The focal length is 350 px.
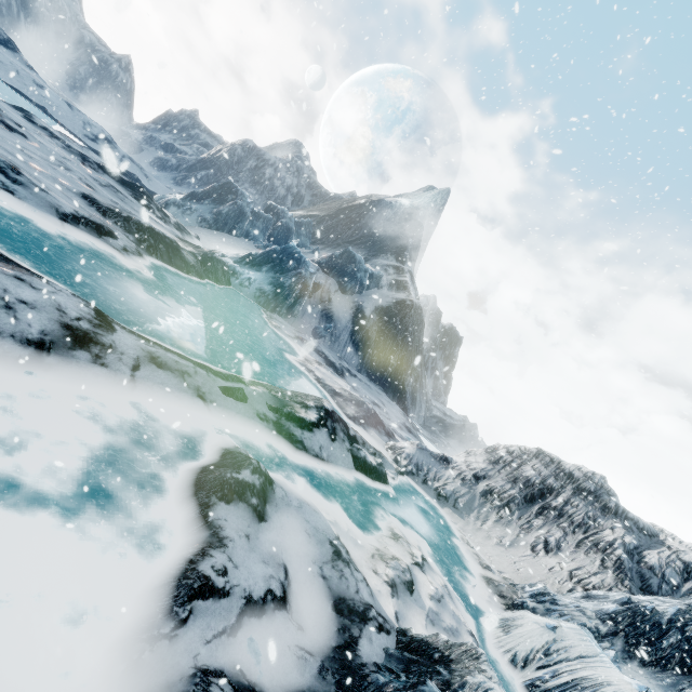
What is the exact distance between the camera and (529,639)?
7406 mm

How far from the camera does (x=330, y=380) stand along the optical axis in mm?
19453

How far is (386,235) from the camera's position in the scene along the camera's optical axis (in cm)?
5497

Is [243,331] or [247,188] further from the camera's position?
[247,188]

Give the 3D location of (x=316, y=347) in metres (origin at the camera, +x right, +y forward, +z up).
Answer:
(-2.21, 25.67, -0.12)

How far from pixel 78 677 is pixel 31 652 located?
403mm

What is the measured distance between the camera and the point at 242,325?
18.4m

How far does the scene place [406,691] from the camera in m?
3.63

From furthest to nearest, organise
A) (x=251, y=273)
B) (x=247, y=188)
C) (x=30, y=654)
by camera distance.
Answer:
(x=247, y=188) > (x=251, y=273) > (x=30, y=654)

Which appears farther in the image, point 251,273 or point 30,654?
point 251,273

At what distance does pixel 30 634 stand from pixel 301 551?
338 centimetres

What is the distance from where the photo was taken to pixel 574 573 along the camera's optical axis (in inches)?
480

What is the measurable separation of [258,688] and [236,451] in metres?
3.61

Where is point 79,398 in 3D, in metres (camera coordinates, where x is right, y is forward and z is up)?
(-3.95, 5.12, -0.78)

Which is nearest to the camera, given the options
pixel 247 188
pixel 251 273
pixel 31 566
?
pixel 31 566

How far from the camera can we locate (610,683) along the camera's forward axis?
6488 mm

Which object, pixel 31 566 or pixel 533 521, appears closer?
pixel 31 566

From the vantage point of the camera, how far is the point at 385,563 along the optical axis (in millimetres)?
6590

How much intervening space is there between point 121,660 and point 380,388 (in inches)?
1260

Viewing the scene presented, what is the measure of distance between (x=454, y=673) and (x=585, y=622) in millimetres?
8125

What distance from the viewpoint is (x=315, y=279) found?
35000mm

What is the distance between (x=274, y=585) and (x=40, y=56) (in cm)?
11632

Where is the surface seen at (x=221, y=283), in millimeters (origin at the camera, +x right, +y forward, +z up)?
(-8200, 22719, 4082)
